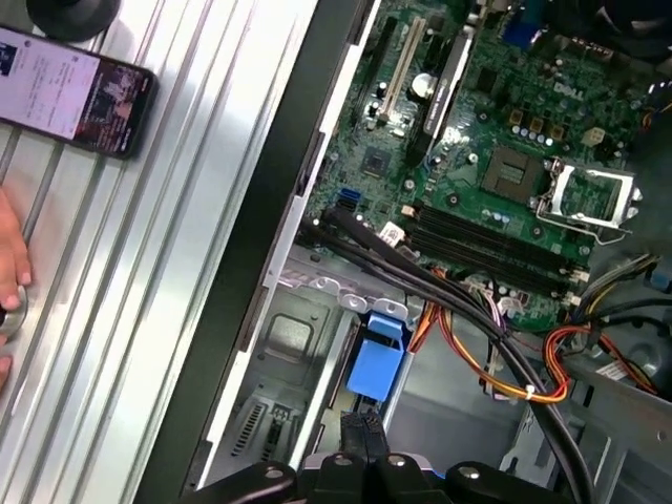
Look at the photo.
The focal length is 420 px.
1. how far pixel (630, 210) from pixel (278, 120)
I need it in m. No need to be exact.
0.29
2. How far from pixel (0, 378) is pixel (623, 342) (m)? No need to be exact.
0.53
3. Now find how far pixel (95, 224) is from pixel (536, 469). I need it in m. No need to be exact.
0.41
4. camera to pixel (95, 224) distance pls
I need it in m. No need to be exact.
0.36
